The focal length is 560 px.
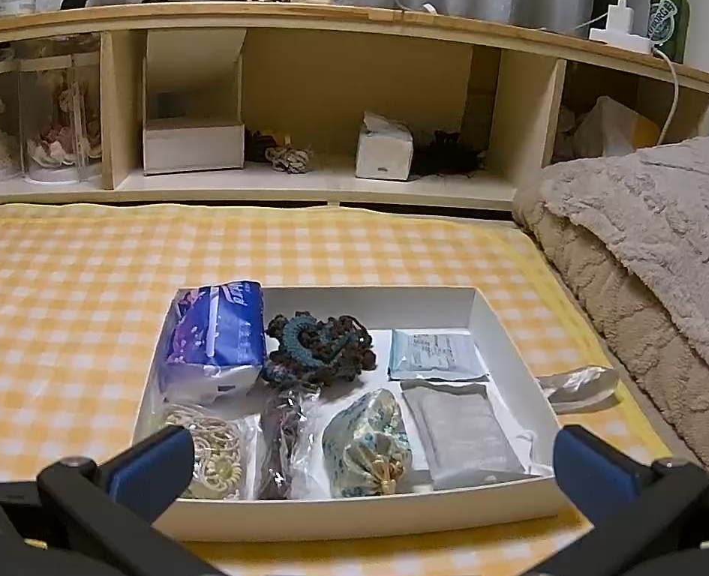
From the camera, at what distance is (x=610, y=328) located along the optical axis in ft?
2.00

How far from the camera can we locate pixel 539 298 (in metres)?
0.69

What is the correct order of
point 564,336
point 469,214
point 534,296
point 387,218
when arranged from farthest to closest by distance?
point 469,214 > point 387,218 > point 534,296 > point 564,336

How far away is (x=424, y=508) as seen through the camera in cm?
35.0

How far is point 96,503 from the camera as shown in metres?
0.07

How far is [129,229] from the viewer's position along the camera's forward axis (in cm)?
74.7

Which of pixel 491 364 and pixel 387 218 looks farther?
pixel 387 218

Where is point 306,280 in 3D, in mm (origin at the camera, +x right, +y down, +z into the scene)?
(-59, -9, 679)

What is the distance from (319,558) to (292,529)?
28 millimetres

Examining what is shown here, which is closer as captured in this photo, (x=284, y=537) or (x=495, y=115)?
(x=284, y=537)

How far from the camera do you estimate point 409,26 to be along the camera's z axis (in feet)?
2.47

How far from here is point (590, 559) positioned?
2.32 inches

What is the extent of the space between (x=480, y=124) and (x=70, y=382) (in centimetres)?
91.5

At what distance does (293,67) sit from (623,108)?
65.1cm

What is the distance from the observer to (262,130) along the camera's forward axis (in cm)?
103.2

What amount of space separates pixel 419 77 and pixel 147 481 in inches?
41.34

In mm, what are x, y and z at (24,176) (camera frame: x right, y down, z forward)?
(-595, -200, 863)

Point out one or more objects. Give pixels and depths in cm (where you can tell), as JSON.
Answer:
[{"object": "dark crocheted scrunchie", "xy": [317, 344], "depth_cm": 49.7}, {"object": "green bottle", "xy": [668, 1], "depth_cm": 87.1}, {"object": "white tray", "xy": [506, 344], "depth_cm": 51.8}, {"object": "small blue sachet", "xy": [433, 354], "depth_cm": 55.1}, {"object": "blue tissue pack", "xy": [215, 340], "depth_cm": 47.0}, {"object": "clear wrapper", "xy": [579, 382]}]
